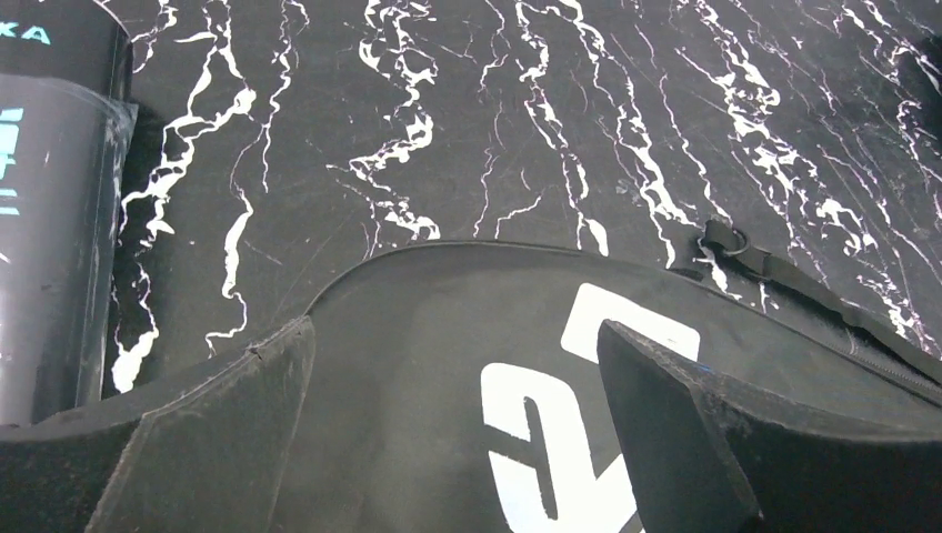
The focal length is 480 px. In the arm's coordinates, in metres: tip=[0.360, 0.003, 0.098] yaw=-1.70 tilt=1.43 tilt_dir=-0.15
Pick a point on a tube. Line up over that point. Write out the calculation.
Tube: at (51, 244)
Spot straight below the gripper: (433, 385)
Error right in the picture ≈ -0.141 m
Error up in the picture ≈ 0.033 m
Picture right, in the arm's axes = (cos(yaw), sin(yaw)) = (cos(-1.70), sin(-1.70)) = (-0.129, -0.992)
Picture up, in the arm's axes = (-sin(yaw), cos(yaw)) = (0.992, -0.129)
Move = error right · picture right + error up · picture up = -0.141 · (-0.129, -0.992) + 0.033 · (0.992, -0.129) = (0.051, 0.136) m
Goal = tip + move = (0.360, 0.003) + (0.051, 0.136) = (0.411, 0.139) m
Distance to move = √(0.051² + 0.136²) = 0.145 m
Already lined up (within 0.02 m)? 0.145 ≥ 0.02, so no
